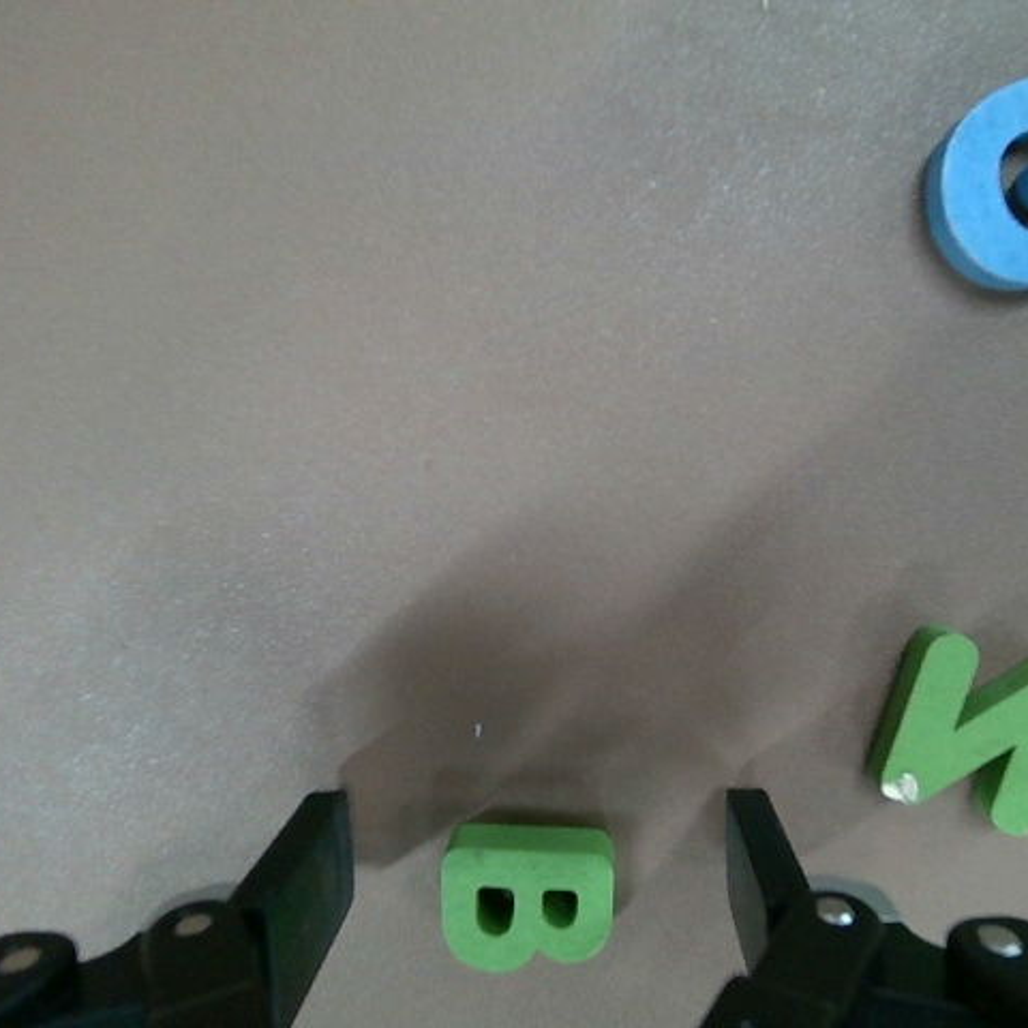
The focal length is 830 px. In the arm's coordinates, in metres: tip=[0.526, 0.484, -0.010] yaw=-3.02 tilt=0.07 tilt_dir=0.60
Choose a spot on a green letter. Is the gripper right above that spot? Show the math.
Green letter: pixel (1011, 729)
Where the gripper would land: (537, 819)
Offset right in the picture ≈ 0.085 m
Offset up in the picture ≈ 0.025 m
Picture right, in the arm's axes = (cos(yaw), sin(yaw)) = (cos(-3.02), sin(-3.02)) = (-0.993, -0.121)
Picture up, in the arm's axes = (-sin(yaw), cos(yaw)) = (0.121, -0.993)
Move = offset right × picture right + offset up × picture up = 0.085 × (-0.993, -0.121) + 0.025 × (0.121, -0.993) = (-0.081, -0.035) m
Goal = tip + move = (0.526, 0.484) + (-0.081, -0.035) = (0.445, 0.449) m
Length of the move = √((-0.081)² + (-0.035)²) = 0.088 m
Lined up (within 0.02 m)? 0.088 ≥ 0.02, so no
